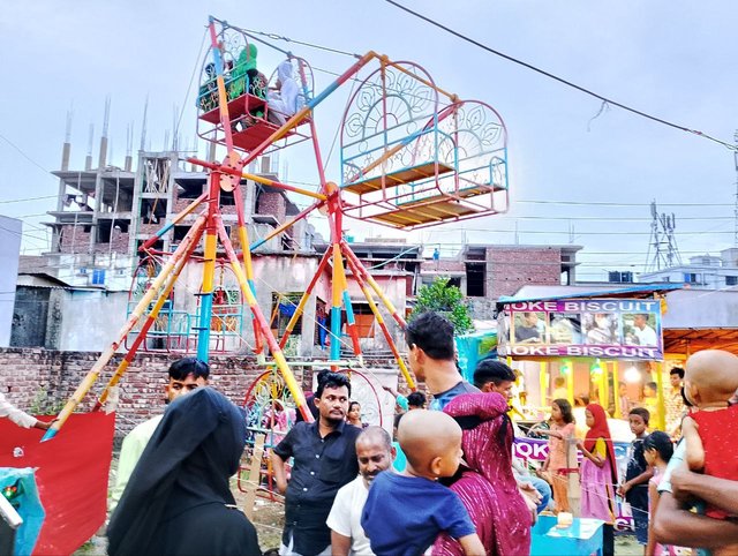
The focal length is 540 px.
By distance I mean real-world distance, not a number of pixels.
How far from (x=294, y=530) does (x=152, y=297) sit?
391cm

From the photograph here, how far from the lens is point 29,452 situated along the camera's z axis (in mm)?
4445

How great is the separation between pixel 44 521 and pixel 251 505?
1989 millimetres

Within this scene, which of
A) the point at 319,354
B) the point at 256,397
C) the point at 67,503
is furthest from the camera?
the point at 319,354

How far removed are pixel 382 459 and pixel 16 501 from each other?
9.30 feet

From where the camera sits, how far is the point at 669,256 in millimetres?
34906

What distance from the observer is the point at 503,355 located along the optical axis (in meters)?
10.0

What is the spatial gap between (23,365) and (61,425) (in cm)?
882

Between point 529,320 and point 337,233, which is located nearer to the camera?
point 337,233

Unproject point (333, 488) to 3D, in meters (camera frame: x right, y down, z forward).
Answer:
(-0.21, 1.28, 3.26)

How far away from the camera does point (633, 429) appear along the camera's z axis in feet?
19.7

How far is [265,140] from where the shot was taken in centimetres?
773

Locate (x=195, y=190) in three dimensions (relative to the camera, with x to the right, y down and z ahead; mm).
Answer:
(-12164, -6102, 37500)

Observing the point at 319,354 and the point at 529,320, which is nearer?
the point at 529,320

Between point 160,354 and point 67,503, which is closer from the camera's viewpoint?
point 67,503

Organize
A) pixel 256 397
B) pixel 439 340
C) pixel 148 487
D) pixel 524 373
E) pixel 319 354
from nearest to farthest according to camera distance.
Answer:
1. pixel 148 487
2. pixel 439 340
3. pixel 256 397
4. pixel 524 373
5. pixel 319 354

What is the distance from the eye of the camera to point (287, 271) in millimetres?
17000

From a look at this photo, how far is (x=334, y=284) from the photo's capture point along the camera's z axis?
25.3 ft

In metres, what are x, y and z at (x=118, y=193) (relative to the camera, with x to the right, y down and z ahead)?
(-18.41, -6.22, 39.28)

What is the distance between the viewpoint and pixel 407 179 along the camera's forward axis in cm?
607

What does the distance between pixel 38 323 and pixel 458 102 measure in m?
19.9

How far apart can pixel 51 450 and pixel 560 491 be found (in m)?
4.97

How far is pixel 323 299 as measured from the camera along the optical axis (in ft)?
58.3
